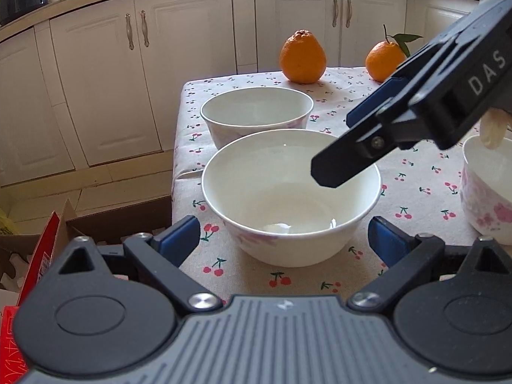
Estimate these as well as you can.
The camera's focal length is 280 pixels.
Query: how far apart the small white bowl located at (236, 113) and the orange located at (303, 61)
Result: 208 mm
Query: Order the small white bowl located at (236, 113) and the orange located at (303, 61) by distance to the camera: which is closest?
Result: the small white bowl
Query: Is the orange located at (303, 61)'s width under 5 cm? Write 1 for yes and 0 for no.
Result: 0
